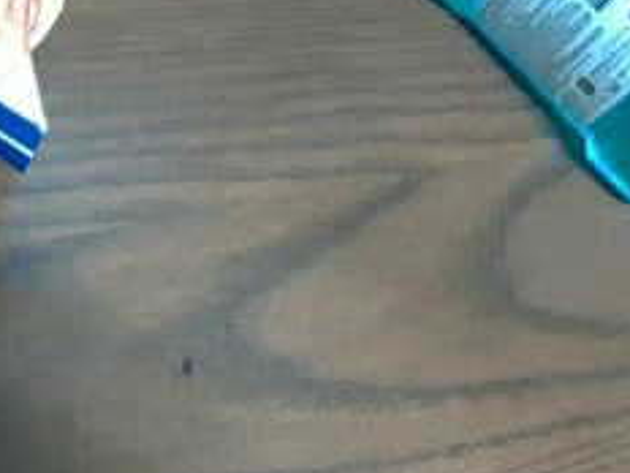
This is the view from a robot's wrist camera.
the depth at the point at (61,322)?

Around 22.5 cm.

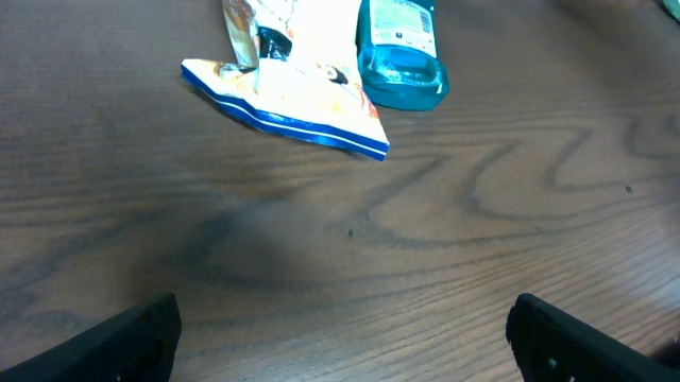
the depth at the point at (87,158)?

Around 20.6 cm.

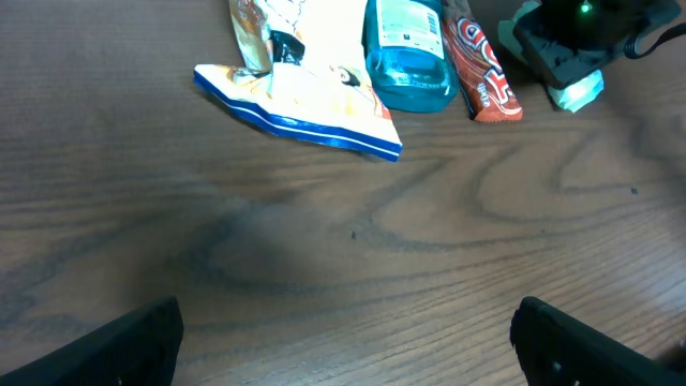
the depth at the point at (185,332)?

Around 19.0 cm.

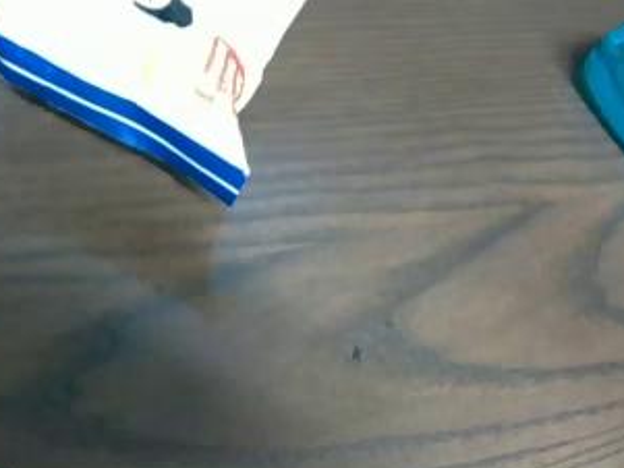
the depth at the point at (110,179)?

Around 24.1 cm.

